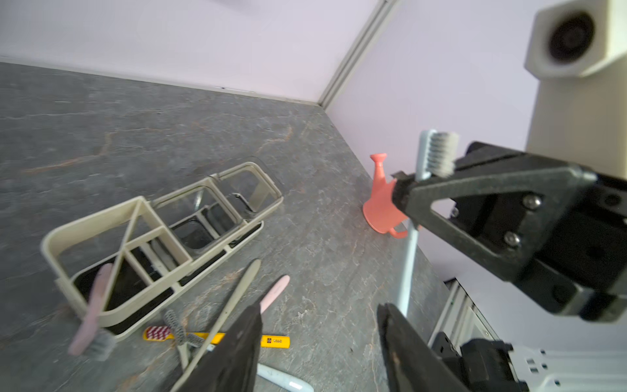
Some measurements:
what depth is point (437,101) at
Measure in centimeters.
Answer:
62.4 centimetres from the camera.
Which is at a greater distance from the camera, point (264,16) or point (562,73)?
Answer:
Point (264,16), I'd say.
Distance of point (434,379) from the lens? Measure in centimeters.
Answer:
Around 6.0 centimetres.
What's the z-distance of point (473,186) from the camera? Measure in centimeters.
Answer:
It's roughly 10.5 centimetres from the lens.
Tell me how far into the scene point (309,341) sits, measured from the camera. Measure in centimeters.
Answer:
It's 33.7 centimetres away.
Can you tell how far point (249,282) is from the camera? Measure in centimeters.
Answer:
Roughly 33.0 centimetres.
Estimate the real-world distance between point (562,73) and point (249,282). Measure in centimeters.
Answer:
That's roughly 36.0 centimetres.
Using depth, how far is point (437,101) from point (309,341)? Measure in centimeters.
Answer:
64.5 centimetres
